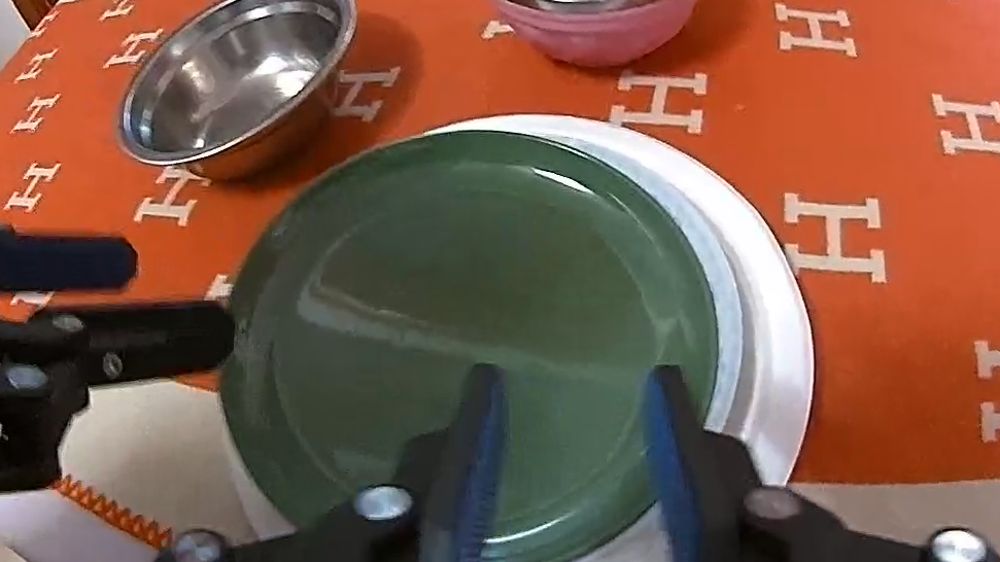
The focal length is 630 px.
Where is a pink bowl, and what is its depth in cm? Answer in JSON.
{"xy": [604, 25], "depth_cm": 27.9}
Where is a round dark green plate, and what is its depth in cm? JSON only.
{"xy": [470, 324], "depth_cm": 21.7}
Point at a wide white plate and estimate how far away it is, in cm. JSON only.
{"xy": [763, 365], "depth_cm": 20.6}
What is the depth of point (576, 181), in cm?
24.0
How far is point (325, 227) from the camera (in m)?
0.233
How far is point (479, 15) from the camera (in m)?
0.373
